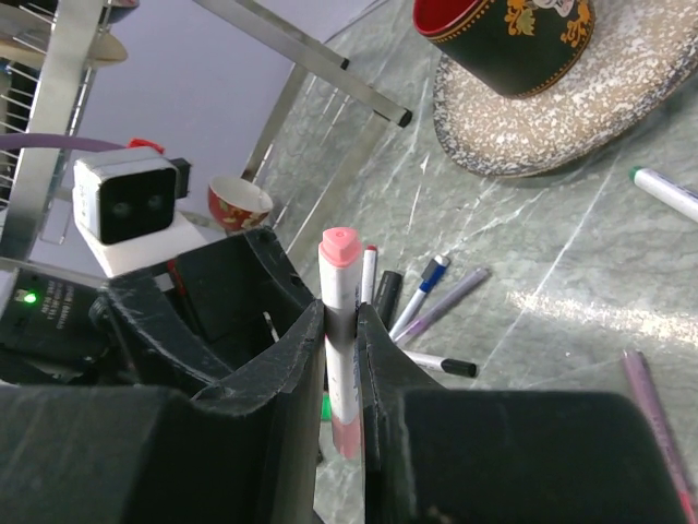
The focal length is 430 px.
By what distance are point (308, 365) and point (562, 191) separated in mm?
315

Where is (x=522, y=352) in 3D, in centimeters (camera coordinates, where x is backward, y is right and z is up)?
(-33.5, 13.0, -7.2)

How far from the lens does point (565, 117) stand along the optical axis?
0.350m

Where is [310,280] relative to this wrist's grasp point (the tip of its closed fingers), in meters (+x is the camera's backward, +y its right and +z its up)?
(-0.487, -0.064, -0.012)

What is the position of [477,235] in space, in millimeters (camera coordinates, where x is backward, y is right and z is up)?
(-404, 113, 23)

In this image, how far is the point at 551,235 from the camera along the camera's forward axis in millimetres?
341

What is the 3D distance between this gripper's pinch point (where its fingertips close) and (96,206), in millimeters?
136

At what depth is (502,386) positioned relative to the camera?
0.341 m

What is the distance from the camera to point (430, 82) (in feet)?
1.745

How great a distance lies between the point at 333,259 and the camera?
0.126m

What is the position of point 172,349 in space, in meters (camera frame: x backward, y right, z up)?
(-0.185, -0.080, -0.039)

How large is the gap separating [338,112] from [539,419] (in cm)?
72.6

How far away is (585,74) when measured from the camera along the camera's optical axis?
346 mm

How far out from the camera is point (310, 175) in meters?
0.737

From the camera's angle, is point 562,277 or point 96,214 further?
point 562,277

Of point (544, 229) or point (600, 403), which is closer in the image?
point (600, 403)

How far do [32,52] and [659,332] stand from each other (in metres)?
0.593

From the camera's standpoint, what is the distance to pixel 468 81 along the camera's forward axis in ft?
1.505

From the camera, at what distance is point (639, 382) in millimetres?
261

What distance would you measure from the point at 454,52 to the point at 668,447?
12.47 inches

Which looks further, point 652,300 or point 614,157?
point 614,157

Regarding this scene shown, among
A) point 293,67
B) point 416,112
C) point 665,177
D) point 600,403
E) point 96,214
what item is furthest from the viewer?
point 293,67

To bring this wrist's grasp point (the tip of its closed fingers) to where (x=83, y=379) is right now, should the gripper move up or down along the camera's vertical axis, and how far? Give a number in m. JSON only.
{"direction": "down", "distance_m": 0.053}

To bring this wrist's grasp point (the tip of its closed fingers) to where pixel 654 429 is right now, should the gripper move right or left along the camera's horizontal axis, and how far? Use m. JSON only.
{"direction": "right", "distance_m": 0.180}

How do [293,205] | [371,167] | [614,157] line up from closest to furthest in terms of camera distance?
[614,157] → [371,167] → [293,205]

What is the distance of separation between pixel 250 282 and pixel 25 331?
121 millimetres

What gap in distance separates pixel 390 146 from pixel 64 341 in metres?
0.431
